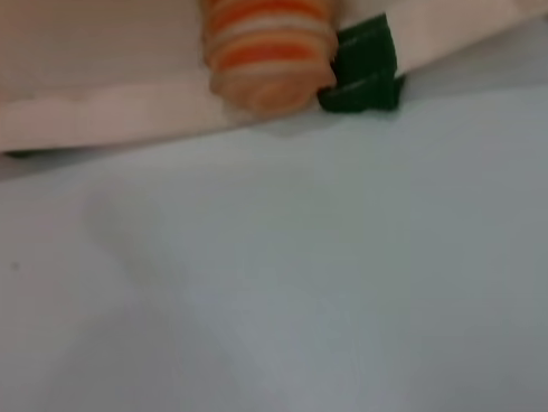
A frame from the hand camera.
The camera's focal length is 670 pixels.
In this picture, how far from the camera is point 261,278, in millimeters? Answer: About 274 millimetres.
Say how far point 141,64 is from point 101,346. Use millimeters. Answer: Best guess: 130 millimetres.
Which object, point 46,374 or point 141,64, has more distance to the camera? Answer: That would be point 141,64.
